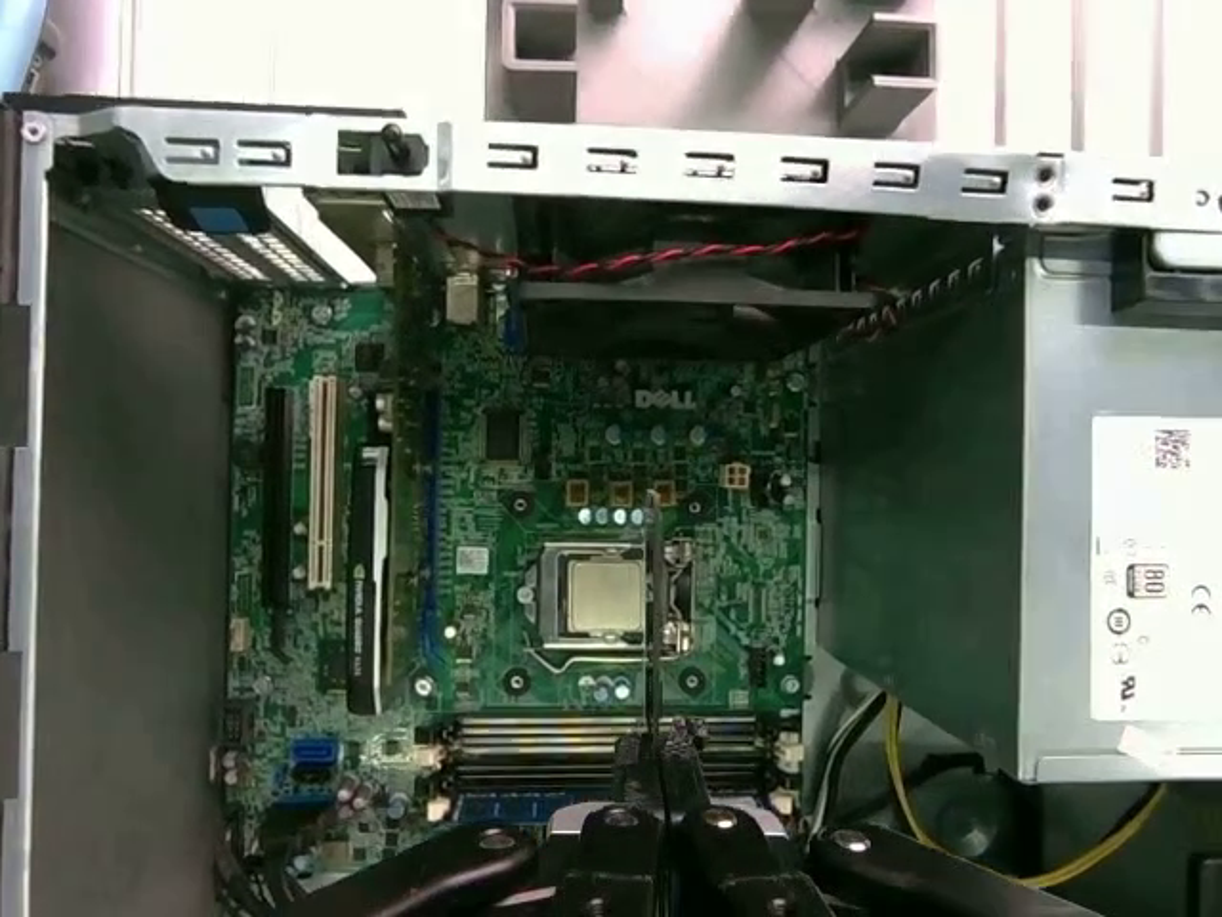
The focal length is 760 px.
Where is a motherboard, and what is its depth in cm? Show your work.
Pixel: (451, 491)
Opposite edges: (231, 568), (804, 578)
Span in the image = √((804 - 231)² + (578 - 568)²) = 573 px
Actual span ≈ 24.3 cm
Depth = focal length × actual span / span in the image = 760 × 24.3 / 573 = 32.2 cm
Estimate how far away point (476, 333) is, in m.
0.32
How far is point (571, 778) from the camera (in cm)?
31.8
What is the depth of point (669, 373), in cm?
32.9
